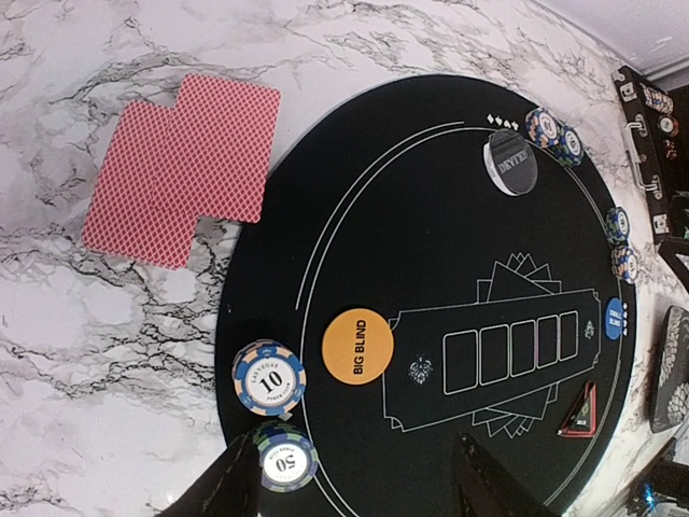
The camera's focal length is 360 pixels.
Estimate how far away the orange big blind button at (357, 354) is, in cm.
23.4
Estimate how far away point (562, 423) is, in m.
0.305
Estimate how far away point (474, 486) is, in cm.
7.2
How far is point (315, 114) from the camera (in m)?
0.233
